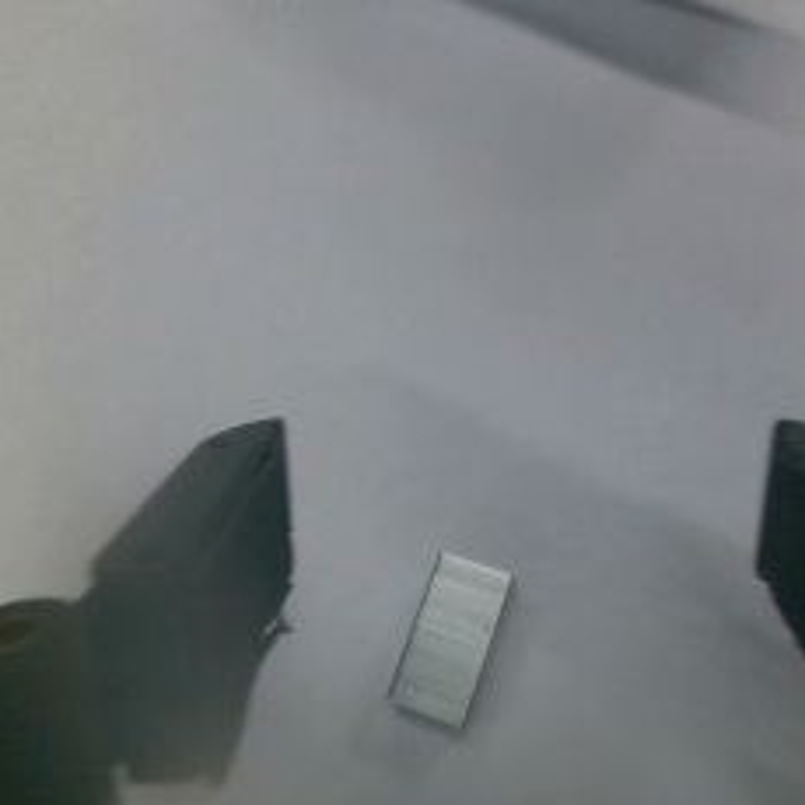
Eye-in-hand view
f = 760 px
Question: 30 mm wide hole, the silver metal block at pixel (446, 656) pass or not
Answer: yes

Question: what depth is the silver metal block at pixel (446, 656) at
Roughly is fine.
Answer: I'd estimate 12 cm.

